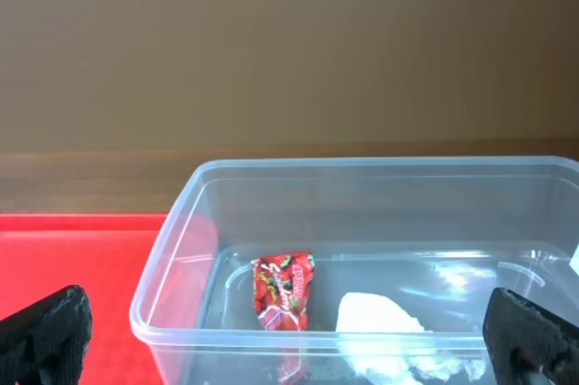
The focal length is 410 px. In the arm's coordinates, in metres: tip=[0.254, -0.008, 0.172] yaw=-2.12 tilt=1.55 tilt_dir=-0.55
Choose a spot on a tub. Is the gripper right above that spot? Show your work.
Tub: pixel (159, 296)
Going straight down, the gripper lands: below the picture
Error right in the picture ≈ -0.073 m
Error up in the picture ≈ 0.098 m
Picture right, in the arm's axes = (cos(yaw), sin(yaw)) = (cos(-2.12), sin(-2.12)) = (-0.522, -0.853)
Picture up, in the arm's axes = (-sin(yaw), cos(yaw)) = (0.853, -0.522)
Move = error right * picture right + error up * picture up = -0.073 * (-0.522, -0.853) + 0.098 * (0.853, -0.522) = (0.122, 0.011) m
New position = tip + move = (0.254, -0.008) + (0.122, 0.011) = (0.376, 0.003) m
Distance to move = sqrt(0.122^2 + 0.011^2) = 0.122 m
Lined up (within 0.02 m)? 0.122 >= 0.02, so no
